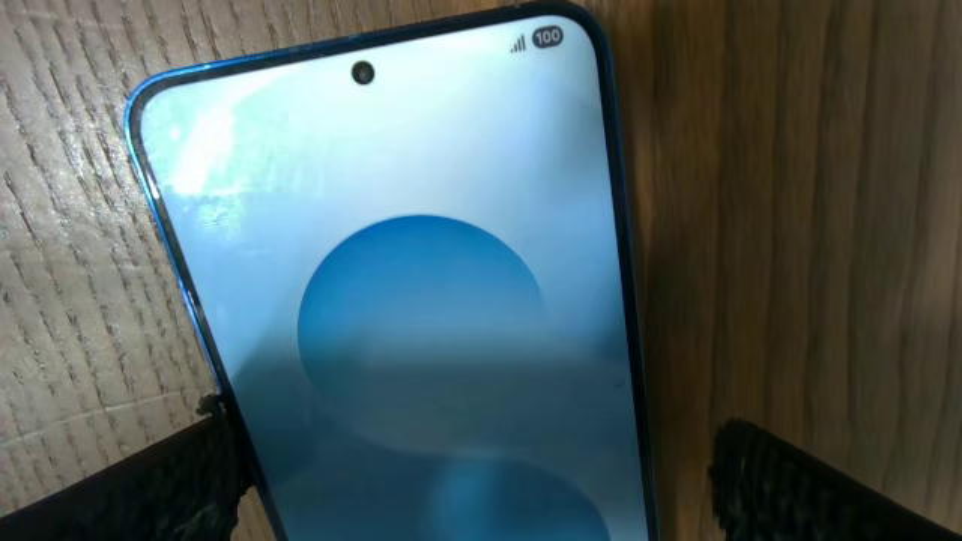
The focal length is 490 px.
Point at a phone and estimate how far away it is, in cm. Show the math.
Position in the image: (382, 172)
Edge pixels: (193, 316), (632, 266)
Apparent span = sqrt((632 - 193)^2 + (316 - 266)^2) = 442 px
Physical span ≈ 7.6 cm
Distance from the camera = focal length * physical span / apparent span = 490 * 7.6 / 442 = 8.4 cm
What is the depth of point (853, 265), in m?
0.10
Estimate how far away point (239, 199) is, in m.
0.08
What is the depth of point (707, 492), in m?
0.11
